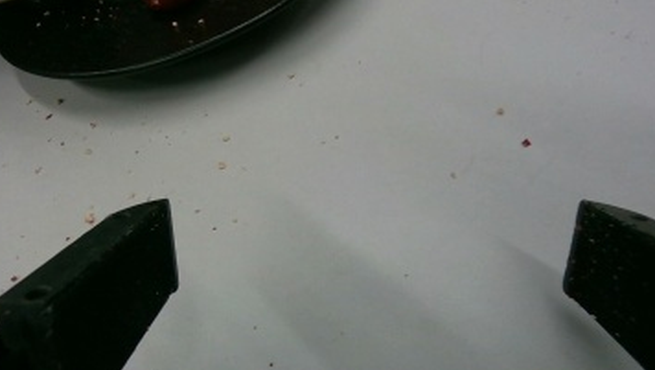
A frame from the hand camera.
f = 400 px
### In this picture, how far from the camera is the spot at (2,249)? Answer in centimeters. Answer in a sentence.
The spot at (2,249) has a depth from the camera of 15.2 centimeters.

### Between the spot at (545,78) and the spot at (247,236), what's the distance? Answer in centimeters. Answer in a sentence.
The vector from the spot at (545,78) to the spot at (247,236) has a length of 12.0 centimeters.

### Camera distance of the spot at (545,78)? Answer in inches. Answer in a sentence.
In camera coordinates, the spot at (545,78) has a depth of 5.6 inches.

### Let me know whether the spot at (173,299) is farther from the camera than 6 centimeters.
Yep.

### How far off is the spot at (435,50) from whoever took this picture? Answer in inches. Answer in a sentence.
Relative to the camera, the spot at (435,50) sits at a depth of 6.4 inches.

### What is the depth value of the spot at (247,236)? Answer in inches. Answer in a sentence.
From the viewpoint of this photo, the spot at (247,236) is 5.2 inches away.

